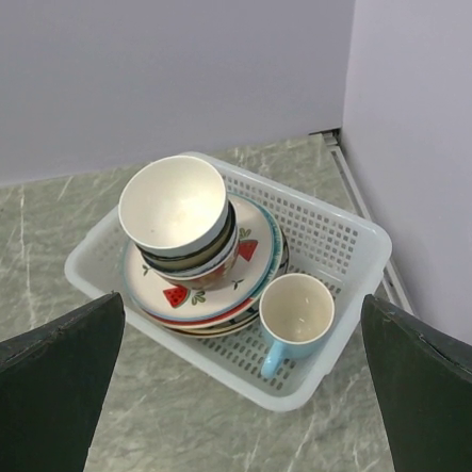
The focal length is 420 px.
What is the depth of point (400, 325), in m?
0.111
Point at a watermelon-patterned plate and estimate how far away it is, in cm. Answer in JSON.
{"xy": [169, 303], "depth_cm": 52.3}
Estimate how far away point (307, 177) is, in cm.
73.0
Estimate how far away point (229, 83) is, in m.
0.687
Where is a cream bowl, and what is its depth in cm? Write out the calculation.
Location: (173, 210)
Endpoints: (122, 224), (225, 190)
Size in pixels = √((225 - 122)² + (224 - 190)²) = 108 px
Actual size ≈ 11.4 cm
Depth = focal length × actual size / size in pixels = 420 × 11.4 / 108 = 44.3 cm
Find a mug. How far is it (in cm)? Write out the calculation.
Location: (297, 304)
Endpoints: (295, 273), (298, 358)
Size in pixels = √((298 - 295)² + (358 - 273)²) = 85 px
Actual size ≈ 9.4 cm
Depth = focal length × actual size / size in pixels = 420 × 9.4 / 85 = 46.4 cm
